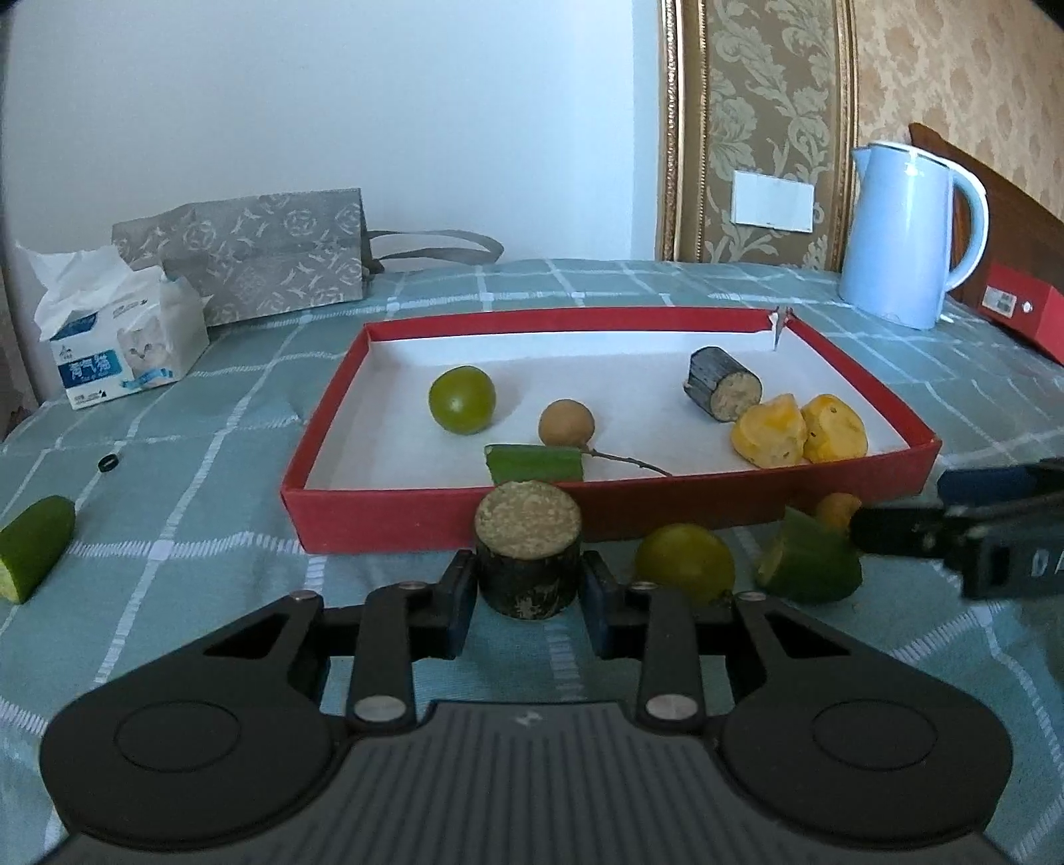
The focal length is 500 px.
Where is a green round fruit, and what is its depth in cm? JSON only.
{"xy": [463, 394], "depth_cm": 24.7}
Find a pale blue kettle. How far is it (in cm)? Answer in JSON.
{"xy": [899, 277], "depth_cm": 47.0}
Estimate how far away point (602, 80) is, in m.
0.638
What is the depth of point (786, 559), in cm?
15.2
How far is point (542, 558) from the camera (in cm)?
13.4
